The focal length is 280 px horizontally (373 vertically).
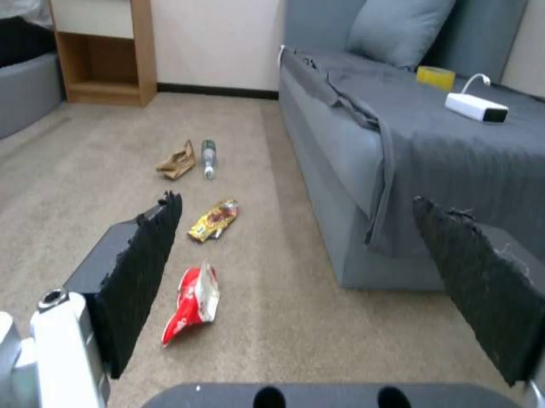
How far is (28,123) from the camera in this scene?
122.1cm

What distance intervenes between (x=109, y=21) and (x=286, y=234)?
1305 millimetres

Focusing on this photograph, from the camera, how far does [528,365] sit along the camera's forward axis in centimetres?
7.5

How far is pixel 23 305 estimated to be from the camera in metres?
0.554

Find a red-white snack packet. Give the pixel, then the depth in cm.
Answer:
(193,304), 52.0 cm

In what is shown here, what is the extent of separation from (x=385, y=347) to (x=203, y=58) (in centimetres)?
171.1

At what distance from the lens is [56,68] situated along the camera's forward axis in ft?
4.747

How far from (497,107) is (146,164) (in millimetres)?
1088

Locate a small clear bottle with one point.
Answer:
(209,158)

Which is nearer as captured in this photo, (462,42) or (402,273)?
(402,273)

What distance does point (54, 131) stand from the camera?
1.217 meters

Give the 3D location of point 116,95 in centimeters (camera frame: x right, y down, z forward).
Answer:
(-87.6, -46.2, 153.9)

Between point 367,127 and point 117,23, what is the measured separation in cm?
143.0

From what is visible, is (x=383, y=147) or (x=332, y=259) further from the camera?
(x=332, y=259)

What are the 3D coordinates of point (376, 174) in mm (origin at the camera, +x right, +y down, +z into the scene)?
(185, -41, 491)

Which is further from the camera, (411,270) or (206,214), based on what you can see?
(206,214)

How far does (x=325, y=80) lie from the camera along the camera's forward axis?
82.3 cm

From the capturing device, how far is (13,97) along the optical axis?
45.13 inches

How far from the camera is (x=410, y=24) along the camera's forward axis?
1.110m

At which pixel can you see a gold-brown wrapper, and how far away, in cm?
(215, 219), 80.4 cm
